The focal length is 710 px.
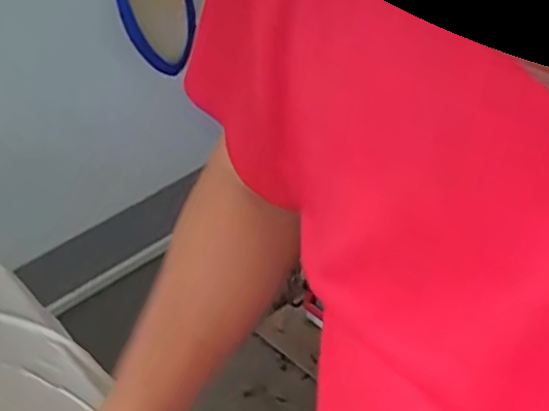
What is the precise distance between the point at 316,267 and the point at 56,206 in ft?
3.92

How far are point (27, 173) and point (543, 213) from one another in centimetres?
132.7

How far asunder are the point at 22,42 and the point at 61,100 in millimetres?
159

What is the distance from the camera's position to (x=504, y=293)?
0.843 ft

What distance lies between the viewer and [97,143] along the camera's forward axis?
5.242 feet

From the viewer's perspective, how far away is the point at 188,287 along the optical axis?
1.679ft

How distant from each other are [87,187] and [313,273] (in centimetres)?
126.9

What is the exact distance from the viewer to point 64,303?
141.6 cm

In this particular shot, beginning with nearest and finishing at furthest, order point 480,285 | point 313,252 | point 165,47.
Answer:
point 480,285 → point 313,252 → point 165,47

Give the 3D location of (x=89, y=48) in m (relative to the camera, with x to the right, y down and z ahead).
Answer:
(-0.401, -0.338, 1.546)

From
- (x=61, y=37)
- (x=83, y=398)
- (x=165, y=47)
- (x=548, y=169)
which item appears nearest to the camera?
(x=548, y=169)

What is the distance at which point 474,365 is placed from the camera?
281mm

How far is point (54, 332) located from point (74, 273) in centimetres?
73.3

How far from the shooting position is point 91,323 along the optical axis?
1459mm

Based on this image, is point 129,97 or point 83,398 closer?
point 83,398

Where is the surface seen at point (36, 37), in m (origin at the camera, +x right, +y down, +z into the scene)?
(-0.466, -0.329, 1.399)

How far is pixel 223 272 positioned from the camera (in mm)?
520

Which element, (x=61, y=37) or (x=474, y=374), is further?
(x=61, y=37)

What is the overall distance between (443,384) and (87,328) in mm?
1248

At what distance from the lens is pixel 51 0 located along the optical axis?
1.45 meters

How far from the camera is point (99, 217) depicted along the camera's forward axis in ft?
5.08

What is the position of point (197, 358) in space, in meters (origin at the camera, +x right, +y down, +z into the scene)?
(-0.055, 0.111, 0.507)

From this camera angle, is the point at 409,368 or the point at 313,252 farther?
the point at 313,252
